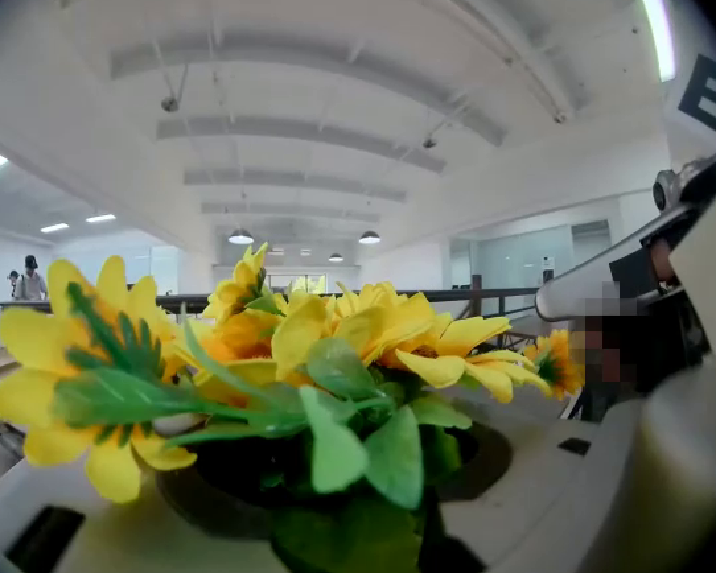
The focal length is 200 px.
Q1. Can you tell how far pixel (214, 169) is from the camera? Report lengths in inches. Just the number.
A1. 124.6

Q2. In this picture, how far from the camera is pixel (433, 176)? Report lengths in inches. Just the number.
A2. 168.2

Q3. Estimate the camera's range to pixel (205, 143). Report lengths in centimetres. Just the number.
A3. 241.0

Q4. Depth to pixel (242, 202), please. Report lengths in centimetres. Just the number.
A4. 443.8

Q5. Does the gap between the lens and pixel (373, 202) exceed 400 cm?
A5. yes

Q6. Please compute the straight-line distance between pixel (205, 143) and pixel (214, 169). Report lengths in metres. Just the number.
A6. 0.834

